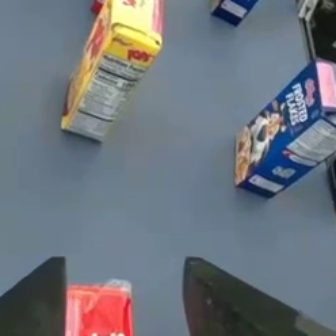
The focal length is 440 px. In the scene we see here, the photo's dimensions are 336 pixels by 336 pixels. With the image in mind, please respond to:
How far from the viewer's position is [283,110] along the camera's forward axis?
1.432ft

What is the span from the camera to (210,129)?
1.624ft

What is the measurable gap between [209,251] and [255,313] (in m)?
0.331

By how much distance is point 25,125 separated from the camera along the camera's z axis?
1.237 feet

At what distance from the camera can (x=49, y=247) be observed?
32.8cm

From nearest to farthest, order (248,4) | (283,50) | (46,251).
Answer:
(46,251), (248,4), (283,50)

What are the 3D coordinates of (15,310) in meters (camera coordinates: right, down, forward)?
(-0.026, 0.025, 0.071)

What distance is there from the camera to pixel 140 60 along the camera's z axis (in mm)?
329

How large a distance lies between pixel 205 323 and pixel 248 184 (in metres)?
0.377

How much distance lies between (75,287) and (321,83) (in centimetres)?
29.2

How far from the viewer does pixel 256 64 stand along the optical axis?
0.605 metres

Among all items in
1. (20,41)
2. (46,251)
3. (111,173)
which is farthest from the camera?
(20,41)

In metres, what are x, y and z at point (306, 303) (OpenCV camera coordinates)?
(0.126, 0.125, 0.426)

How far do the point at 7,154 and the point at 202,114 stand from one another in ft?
0.753

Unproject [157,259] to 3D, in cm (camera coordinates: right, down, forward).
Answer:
(-0.9, 7.7, 37.1)

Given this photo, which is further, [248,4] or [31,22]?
[248,4]

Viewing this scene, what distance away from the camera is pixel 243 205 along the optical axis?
17.95 inches

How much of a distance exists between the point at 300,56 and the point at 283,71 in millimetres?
57

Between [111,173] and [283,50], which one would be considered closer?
[111,173]

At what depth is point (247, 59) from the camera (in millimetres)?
601

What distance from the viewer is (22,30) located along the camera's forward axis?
17.21 inches

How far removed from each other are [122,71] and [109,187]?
0.343 feet

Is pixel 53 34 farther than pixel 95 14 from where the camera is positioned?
No
